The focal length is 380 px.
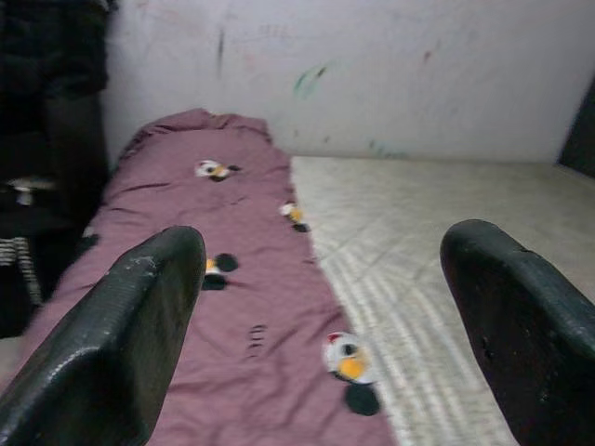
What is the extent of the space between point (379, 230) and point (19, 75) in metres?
0.884

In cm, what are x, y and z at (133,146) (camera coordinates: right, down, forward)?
(-52.3, -23.9, 118.2)

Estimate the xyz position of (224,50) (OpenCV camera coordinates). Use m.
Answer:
(-0.243, -0.553, 1.210)

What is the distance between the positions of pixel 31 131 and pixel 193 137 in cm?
41.5

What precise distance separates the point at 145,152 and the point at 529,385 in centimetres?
115.5

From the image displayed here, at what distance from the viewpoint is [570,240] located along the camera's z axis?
3.281ft

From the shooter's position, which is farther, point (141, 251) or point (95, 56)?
point (95, 56)

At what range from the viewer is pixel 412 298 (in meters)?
0.720

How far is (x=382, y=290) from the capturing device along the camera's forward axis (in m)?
0.735

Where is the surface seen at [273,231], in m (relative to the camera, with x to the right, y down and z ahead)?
(-0.060, 0.020, 0.849)

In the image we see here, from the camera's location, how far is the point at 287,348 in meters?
0.555

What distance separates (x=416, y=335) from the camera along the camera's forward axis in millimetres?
634

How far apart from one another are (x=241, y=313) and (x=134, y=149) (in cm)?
77.3

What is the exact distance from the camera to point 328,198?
1.086 metres

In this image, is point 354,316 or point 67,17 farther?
point 67,17

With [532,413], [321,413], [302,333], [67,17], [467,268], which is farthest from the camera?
[67,17]

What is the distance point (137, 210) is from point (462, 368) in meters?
0.733

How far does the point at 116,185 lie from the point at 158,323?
101.2 cm

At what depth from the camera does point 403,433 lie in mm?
482

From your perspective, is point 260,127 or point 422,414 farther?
point 260,127

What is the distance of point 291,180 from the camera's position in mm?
1162

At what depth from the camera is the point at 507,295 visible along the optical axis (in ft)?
0.240

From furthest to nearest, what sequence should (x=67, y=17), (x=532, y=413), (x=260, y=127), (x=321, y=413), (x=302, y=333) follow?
(x=260, y=127)
(x=67, y=17)
(x=302, y=333)
(x=321, y=413)
(x=532, y=413)
